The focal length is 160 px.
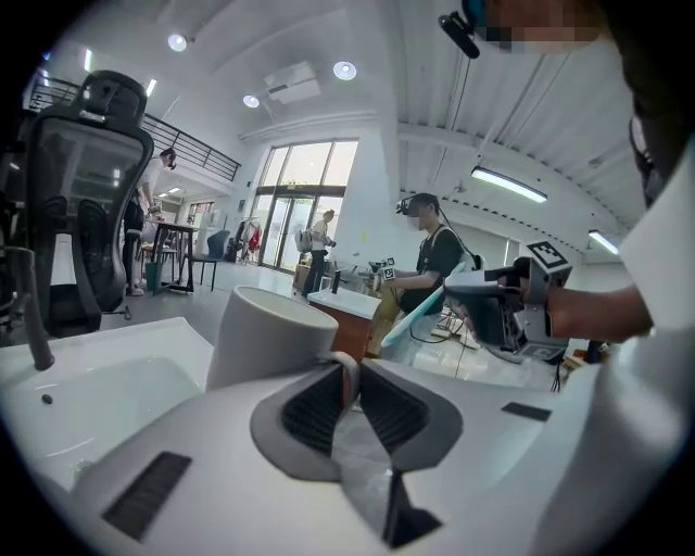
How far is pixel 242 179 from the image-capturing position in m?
4.72

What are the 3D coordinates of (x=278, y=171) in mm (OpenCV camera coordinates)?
(-2412, -3725, 4758)

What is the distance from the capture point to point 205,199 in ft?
15.79

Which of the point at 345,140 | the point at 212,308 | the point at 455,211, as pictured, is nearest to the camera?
the point at 212,308

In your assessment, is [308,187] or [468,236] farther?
[308,187]

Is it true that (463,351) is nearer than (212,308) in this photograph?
No

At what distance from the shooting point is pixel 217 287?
199.7cm

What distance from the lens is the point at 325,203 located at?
4.36 m

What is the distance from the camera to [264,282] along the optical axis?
10.106 feet

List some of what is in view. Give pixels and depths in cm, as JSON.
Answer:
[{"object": "cup", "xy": [272, 337], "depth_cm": 8.0}]

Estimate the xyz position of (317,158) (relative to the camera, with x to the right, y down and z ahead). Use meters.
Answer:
(-0.984, -3.839, 4.423)

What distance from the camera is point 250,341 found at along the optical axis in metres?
0.08

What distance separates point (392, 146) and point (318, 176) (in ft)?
10.85

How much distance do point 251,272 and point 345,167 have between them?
3864 millimetres

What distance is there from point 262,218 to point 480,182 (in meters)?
5.83

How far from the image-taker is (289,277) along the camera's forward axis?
168.46 inches

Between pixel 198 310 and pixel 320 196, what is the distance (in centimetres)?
418.1

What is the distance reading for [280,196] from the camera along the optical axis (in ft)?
15.35
